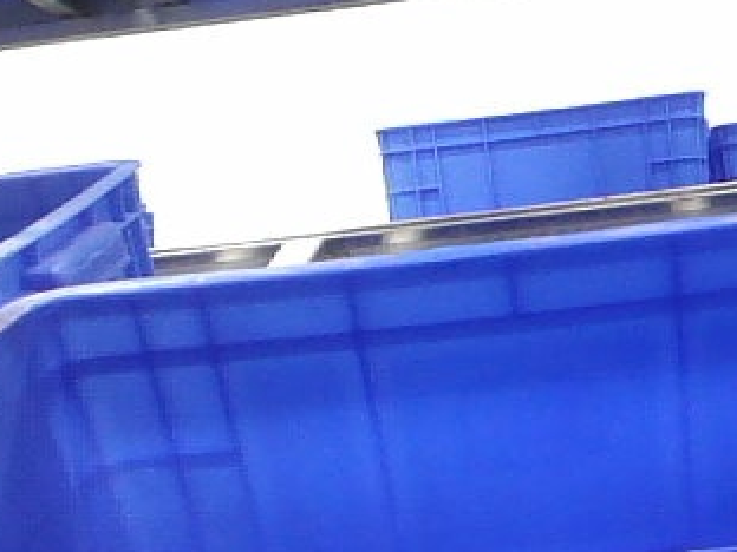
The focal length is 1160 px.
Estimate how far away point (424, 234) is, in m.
1.189
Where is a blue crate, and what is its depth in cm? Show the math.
Location: (638, 145)
Edge pixels: (385, 176), (704, 137)
Size in the image = sqrt((704 - 385)**2 + (176 - 137)**2) = 321 px
True size ~ 42.9 cm
Depth = focal length * true size / size in the image = 1160 * 42.9 / 321 = 155.0 cm
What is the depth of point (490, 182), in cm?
156.3
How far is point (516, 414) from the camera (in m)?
0.520
